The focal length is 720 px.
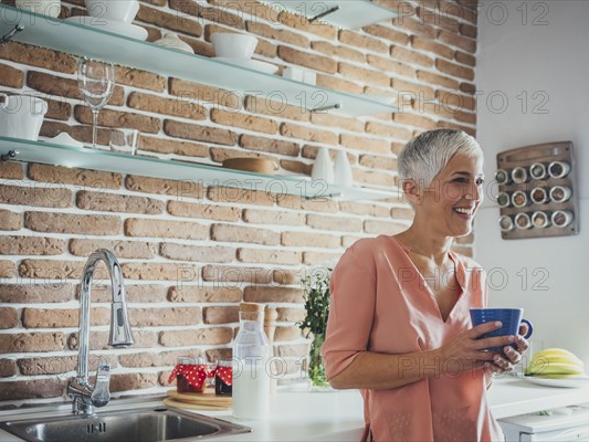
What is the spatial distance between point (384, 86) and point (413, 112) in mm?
203

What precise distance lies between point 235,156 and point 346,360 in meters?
1.18

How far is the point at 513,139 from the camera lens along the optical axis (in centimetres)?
334

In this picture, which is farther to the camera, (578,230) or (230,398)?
(578,230)

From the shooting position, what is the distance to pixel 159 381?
2.37 metres

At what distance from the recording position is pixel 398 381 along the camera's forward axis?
1608 millimetres

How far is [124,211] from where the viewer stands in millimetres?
2311

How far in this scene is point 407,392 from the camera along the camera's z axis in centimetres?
164

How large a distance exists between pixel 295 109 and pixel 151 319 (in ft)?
3.29

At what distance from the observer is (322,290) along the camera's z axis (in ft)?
8.63

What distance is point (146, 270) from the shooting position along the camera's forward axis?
236 centimetres

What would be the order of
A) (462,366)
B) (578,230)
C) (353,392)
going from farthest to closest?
(578,230), (353,392), (462,366)

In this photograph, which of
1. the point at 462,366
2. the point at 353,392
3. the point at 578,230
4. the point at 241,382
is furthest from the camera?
the point at 578,230

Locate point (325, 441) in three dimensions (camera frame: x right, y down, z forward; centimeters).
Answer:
(8, 56, 184)

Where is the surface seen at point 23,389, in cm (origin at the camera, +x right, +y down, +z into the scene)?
(-78, 48, 207)

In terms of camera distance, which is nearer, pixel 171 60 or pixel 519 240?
pixel 171 60

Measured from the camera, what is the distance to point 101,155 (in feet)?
6.48

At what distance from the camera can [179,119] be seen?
2.48m

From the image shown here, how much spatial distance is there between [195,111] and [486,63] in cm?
168

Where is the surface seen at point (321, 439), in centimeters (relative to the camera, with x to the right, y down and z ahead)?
(7, 55, 184)

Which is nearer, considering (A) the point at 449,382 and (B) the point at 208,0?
(A) the point at 449,382

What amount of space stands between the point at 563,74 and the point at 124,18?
197 centimetres

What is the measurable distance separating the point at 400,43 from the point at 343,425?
1.88 meters
